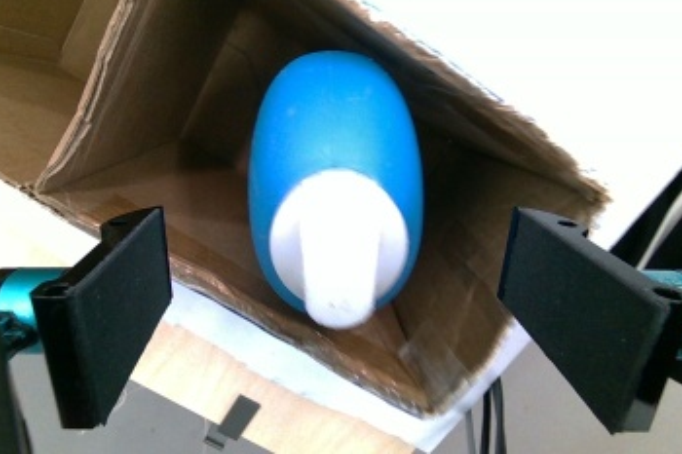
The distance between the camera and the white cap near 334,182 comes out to 97 millimeters.
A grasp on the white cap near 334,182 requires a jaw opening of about 33 millimeters.
